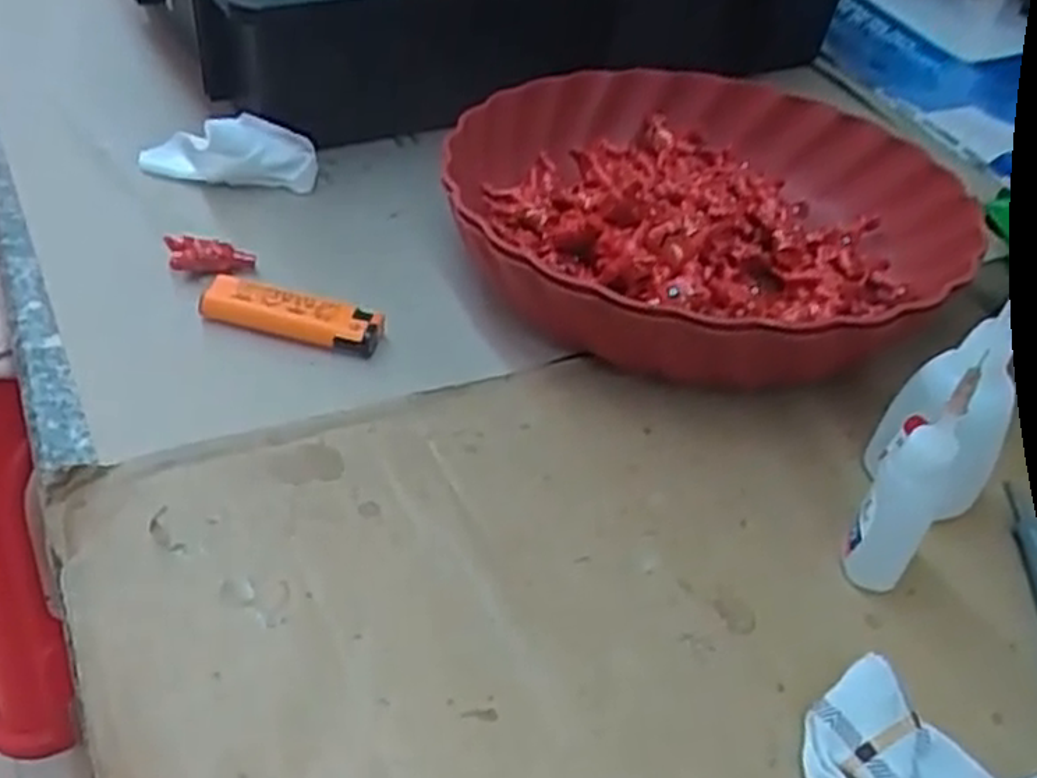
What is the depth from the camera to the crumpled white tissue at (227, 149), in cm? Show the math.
Edge pixels: (140, 152), (317, 170)
Real size across the line of sight ~ 9.3 cm
Size in the image = sqrt((317 - 140)**2 + (170 - 152)**2) = 178 px
Focal length ~ 1030 px
Depth = focal length * real size / size in the image = 1030 * 9.3 / 178 = 53.8 cm
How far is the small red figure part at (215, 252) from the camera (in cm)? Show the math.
Edge pixels: (167, 252), (256, 264)
Real size across the line of sight ~ 4.2 cm
Size in the image = sqrt((256 - 167)**2 + (264 - 252)**2) = 90 px
Depth = focal length * real size / size in the image = 1030 * 4.2 / 90 = 48.1 cm
